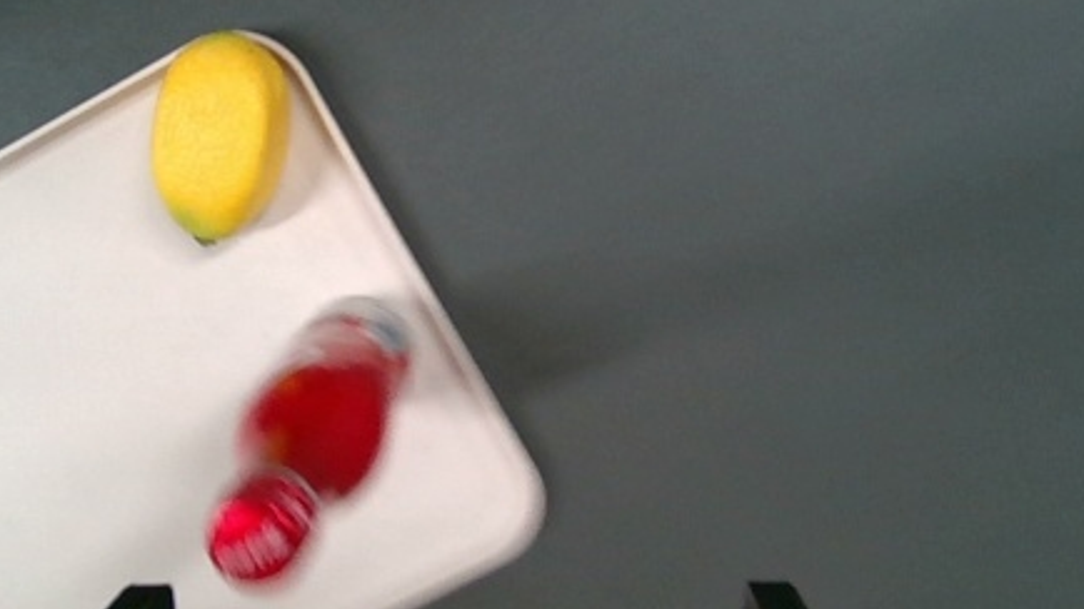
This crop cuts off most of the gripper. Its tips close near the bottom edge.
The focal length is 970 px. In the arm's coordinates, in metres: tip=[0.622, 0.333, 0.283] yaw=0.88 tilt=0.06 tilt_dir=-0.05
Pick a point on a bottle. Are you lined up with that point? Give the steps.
Bottle: pixel (313, 430)
Spot straight below the gripper: (470, 284)
Gap right in the image ≈ -0.047 m
Gap up in the image ≈ -0.019 m
Image right, in the arm's axes = (cos(yaw), sin(yaw)) = (cos(0.88), sin(0.88)) = (0.637, 0.771)
Image up, in the arm's axes = (-sin(yaw), cos(yaw)) = (-0.771, 0.637)
Move = gap right × image right + gap up × image up = -0.047 × (0.637, 0.771) + (-0.019) × (-0.771, 0.637) = (-0.015, -0.048) m
Goal = tip + move = (0.622, 0.333) + (-0.015, -0.048) = (0.607, 0.285) m
Length of the move = √((-0.015)² + (-0.048)²) = 0.050 m
Lined up (within 0.02 m)? 0.050 ≥ 0.02, so no
